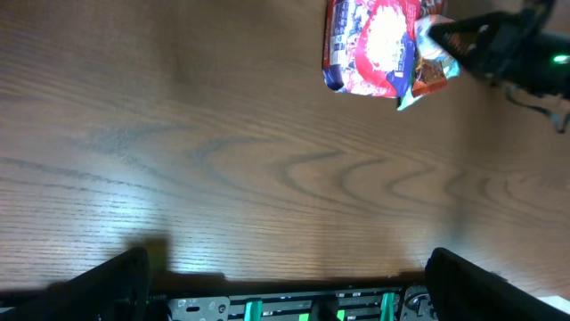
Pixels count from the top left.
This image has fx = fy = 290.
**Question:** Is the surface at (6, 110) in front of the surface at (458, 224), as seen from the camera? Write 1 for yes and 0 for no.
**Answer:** 1

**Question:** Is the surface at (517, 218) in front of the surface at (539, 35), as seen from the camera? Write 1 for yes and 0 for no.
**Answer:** 0

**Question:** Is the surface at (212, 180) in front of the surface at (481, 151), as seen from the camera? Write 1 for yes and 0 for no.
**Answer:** 1

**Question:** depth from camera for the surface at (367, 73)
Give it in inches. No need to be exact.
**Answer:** Looks like 14 inches.

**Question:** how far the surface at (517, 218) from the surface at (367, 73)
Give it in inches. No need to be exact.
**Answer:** Close to 21 inches.

